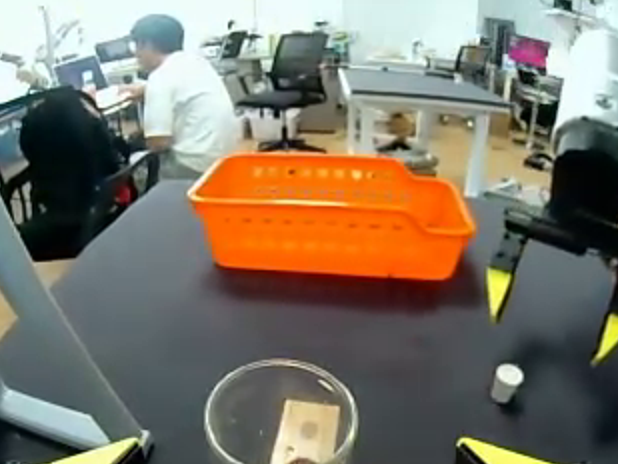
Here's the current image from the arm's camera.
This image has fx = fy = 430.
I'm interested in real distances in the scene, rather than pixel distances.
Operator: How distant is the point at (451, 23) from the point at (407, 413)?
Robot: They're about 5227 millimeters apart.
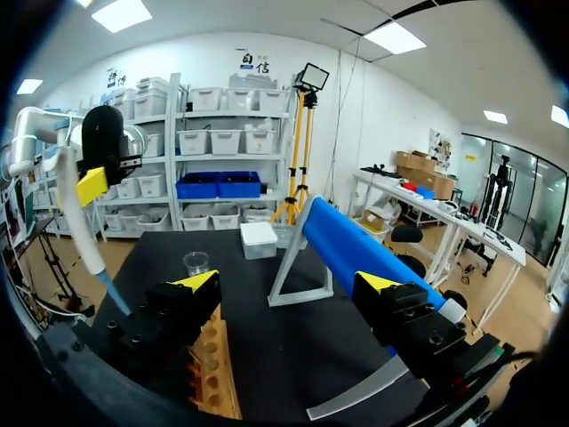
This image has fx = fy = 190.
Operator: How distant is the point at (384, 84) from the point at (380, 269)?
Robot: They're about 3393 millimeters apart.
